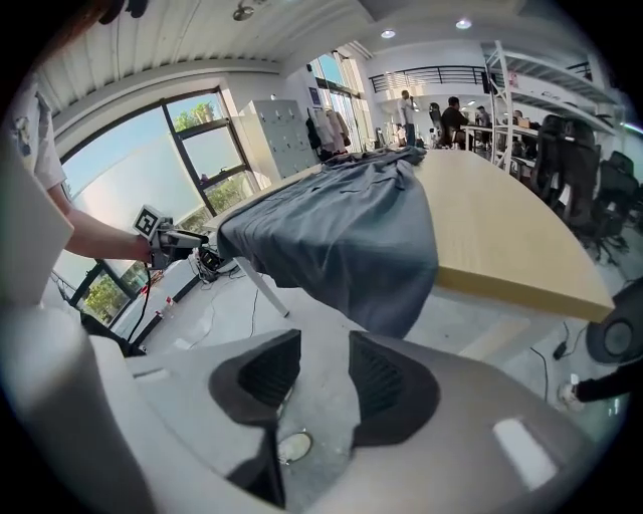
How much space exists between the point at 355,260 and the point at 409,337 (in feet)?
2.679

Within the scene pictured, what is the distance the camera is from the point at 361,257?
135mm

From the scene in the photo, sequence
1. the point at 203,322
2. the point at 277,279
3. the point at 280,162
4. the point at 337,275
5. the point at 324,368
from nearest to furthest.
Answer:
the point at 337,275
the point at 277,279
the point at 324,368
the point at 203,322
the point at 280,162

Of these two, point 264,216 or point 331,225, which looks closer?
point 331,225

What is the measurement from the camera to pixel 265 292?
87.1 centimetres

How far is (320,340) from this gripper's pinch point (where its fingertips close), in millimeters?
849

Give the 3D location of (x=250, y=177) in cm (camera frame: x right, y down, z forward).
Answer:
(-126.9, -141.9, 233.1)

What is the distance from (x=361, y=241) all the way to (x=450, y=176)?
0.971ft

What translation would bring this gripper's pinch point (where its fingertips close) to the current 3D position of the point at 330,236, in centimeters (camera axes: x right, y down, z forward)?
(1.5, -7.6, 5.4)

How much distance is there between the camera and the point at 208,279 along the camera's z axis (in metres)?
1.610

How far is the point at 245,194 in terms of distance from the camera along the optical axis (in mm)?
2415

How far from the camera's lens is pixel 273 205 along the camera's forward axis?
330 mm

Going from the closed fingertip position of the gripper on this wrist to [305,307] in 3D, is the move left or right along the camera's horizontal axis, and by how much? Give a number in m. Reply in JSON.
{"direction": "left", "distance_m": 0.113}

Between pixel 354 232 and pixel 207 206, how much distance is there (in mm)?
2561

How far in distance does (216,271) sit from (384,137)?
8.303m

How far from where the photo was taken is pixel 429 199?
0.177 m

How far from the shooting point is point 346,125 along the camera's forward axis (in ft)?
9.507

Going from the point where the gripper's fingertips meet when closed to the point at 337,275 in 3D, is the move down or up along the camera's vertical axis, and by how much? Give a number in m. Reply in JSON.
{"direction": "up", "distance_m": 0.033}

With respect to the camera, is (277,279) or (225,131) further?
(225,131)

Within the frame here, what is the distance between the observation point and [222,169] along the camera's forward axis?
194.6 cm

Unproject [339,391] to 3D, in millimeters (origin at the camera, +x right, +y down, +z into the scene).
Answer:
(79, 645, 587)

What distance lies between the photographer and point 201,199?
1.818 m

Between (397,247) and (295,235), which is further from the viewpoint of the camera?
(295,235)

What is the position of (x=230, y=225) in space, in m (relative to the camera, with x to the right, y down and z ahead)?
(-0.224, -0.078, 0.330)

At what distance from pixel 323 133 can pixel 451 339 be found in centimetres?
371.5

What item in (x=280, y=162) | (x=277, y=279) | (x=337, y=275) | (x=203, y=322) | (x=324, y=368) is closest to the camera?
(x=337, y=275)

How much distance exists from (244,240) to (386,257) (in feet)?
0.874
